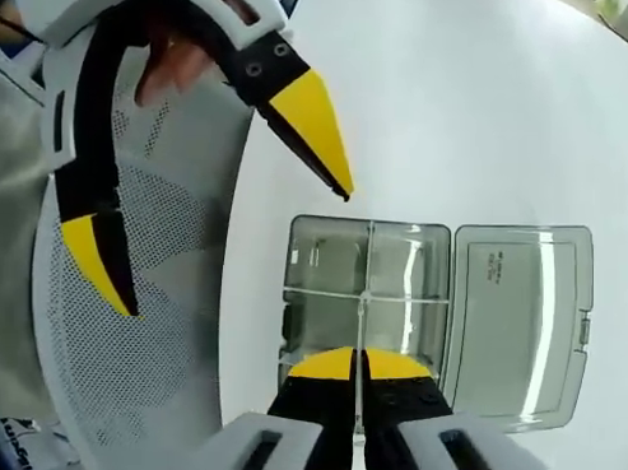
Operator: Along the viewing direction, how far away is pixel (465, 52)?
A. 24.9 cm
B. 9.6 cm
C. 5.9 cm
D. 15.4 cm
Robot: A
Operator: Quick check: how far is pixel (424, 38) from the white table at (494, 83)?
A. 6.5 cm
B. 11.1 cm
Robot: B
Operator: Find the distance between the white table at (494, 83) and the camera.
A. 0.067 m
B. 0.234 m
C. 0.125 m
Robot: B
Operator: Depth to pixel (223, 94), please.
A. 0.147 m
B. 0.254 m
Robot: B
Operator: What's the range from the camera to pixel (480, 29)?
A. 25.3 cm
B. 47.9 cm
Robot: A
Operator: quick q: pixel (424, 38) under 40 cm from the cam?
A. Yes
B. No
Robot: A
